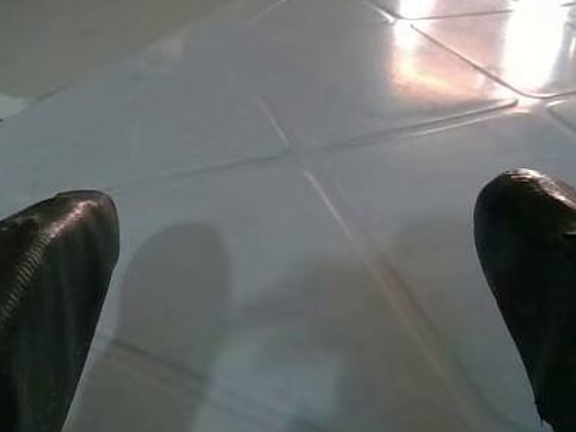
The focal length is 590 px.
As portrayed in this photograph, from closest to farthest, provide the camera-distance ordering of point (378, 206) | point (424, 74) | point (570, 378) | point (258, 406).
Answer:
point (570, 378) → point (258, 406) → point (378, 206) → point (424, 74)

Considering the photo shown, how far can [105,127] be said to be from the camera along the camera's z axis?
0.614 feet

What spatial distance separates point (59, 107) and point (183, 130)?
1.73 inches

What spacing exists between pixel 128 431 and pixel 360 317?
5.4cm

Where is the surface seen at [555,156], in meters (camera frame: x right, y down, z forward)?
(0.094, -0.021, 0.209)

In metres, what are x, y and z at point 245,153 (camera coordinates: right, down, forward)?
(-0.013, -0.020, 0.184)

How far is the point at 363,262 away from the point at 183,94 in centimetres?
10.5

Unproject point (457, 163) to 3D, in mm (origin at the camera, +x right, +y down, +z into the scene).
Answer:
(56, -18, 196)

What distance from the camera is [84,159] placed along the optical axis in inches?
6.70

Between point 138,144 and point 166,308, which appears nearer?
point 166,308

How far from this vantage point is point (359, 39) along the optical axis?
29.0 centimetres

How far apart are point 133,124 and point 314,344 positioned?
0.343ft

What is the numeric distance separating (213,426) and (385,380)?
0.115 feet

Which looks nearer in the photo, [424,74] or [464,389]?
[464,389]

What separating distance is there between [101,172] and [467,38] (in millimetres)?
224

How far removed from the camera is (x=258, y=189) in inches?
6.65

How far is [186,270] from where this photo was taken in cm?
13.8

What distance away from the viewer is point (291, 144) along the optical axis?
0.635 feet

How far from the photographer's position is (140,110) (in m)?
0.199

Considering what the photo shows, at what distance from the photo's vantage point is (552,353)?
3.19 inches

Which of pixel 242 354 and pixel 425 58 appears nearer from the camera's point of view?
pixel 242 354

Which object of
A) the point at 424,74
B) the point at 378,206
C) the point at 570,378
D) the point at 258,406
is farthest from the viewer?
the point at 424,74

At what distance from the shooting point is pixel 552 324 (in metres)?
0.081
